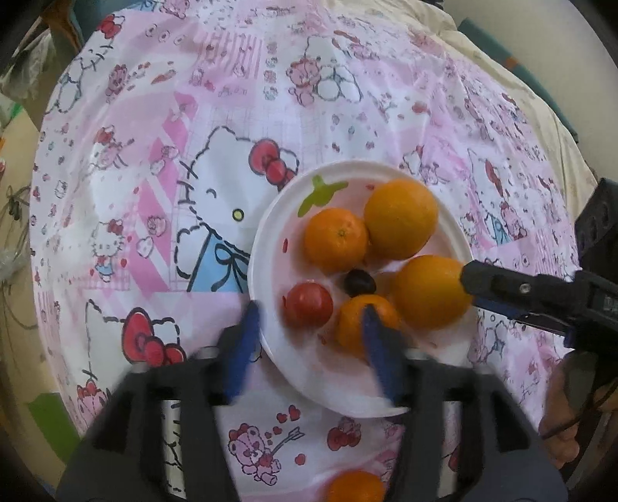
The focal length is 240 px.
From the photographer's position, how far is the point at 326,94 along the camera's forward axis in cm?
20.4

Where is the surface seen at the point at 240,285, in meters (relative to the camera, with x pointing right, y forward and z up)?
(-0.042, 0.139, -0.023)

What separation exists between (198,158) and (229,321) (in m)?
0.119

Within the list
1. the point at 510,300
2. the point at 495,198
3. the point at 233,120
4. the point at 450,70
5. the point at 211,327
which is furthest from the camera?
the point at 450,70

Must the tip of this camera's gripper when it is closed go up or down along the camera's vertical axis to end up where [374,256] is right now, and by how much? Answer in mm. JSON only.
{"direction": "up", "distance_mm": 28}

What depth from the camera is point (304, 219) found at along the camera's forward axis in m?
0.170

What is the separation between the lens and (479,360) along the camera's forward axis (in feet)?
0.592

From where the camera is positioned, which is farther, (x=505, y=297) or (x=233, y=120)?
(x=233, y=120)

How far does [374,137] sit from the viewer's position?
20.9cm

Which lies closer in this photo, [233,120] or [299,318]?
[299,318]

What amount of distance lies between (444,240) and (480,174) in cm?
15.2

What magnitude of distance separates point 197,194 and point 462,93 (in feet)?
1.449

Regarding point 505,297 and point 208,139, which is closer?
point 505,297

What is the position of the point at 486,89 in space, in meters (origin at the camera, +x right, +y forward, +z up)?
(0.497, 0.418, 0.448)

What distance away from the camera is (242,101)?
0.188m

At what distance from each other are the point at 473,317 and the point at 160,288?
24.2 centimetres

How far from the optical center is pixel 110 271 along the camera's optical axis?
10.3 centimetres

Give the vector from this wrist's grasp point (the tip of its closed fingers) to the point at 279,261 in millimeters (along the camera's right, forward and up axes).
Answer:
(-20, 25, 26)

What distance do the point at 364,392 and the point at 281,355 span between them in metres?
0.066

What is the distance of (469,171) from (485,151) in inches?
3.56

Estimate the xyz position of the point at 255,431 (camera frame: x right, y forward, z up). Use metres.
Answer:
(-0.035, 0.114, -0.116)

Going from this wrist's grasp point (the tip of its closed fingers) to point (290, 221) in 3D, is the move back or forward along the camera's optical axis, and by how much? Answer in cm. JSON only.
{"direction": "forward", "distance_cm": 3.2}

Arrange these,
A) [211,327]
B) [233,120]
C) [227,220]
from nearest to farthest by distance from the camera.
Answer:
[211,327]
[227,220]
[233,120]

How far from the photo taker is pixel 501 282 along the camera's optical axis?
9.3cm

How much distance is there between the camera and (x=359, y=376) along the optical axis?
151mm

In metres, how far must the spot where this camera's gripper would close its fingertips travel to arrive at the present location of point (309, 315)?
0.005

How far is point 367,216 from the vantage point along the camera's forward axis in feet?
0.536
